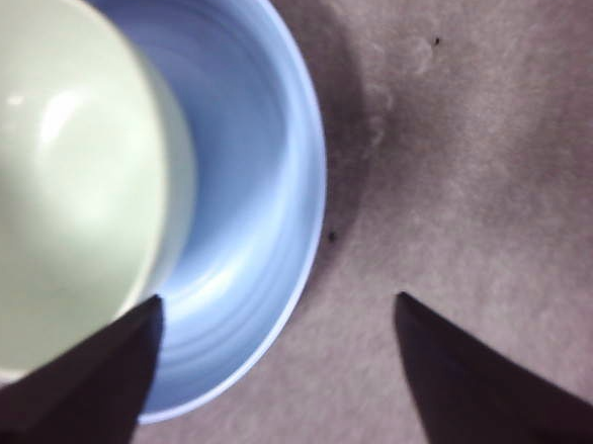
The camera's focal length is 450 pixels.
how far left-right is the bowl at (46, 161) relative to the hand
The left/right gap between the gripper fingers and the bowl at (46, 161) measures 11.4cm to the left.

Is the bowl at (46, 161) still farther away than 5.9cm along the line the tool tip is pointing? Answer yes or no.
yes

